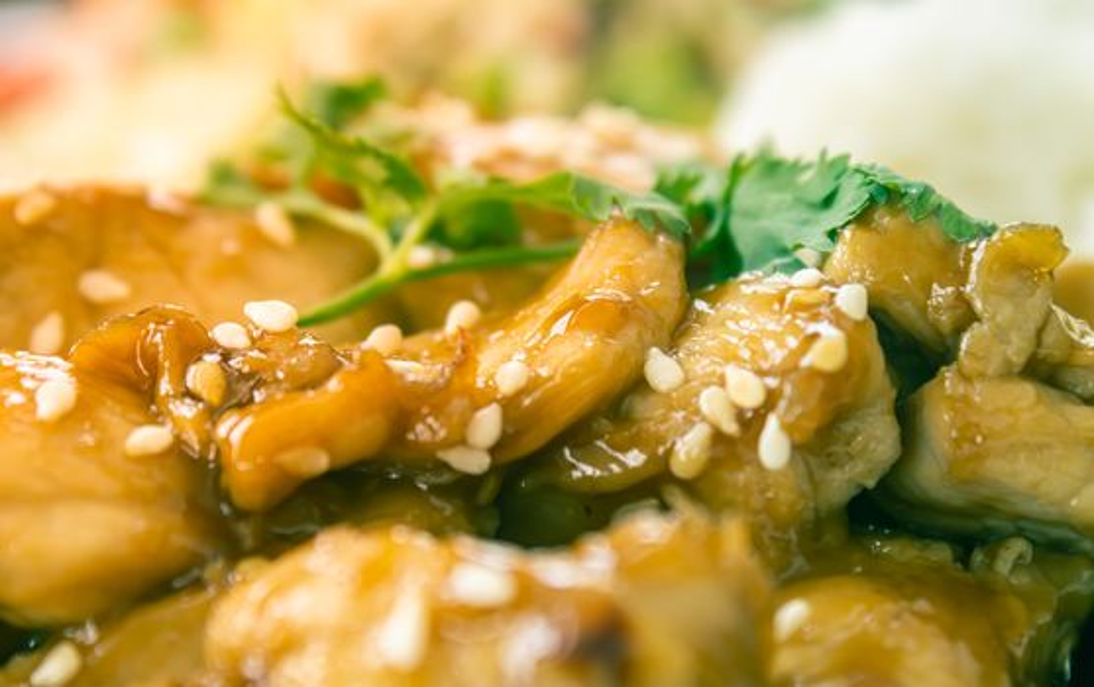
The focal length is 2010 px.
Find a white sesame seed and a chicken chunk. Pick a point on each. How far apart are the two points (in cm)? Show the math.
White sesame seed: at (405, 631), depth: about 9.1 cm
Chicken chunk: at (464, 375), depth: about 10.9 cm
Difference in the image plane: about 1.1 cm
Depth difference = 10.9 - 9.1 = 1.8 cm
Straight-line distance = sqrt(difference in the image plane^2 + depth difference^2) = sqrt(1.1^2 + 1.8^2) = 2.1 cm
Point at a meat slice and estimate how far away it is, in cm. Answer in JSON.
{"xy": [749, 413], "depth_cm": 10.7}
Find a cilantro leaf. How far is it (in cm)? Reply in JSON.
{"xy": [572, 201], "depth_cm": 12.5}
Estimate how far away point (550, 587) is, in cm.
9.1
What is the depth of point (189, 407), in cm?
10.6
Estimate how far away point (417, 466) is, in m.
0.108
